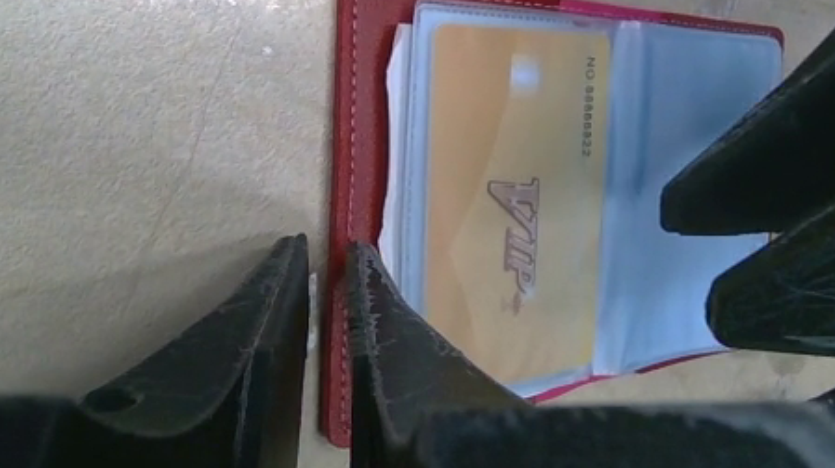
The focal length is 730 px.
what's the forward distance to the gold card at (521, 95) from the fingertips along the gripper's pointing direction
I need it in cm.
4.1 cm
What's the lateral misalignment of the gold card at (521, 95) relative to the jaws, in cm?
right by 4.5 cm
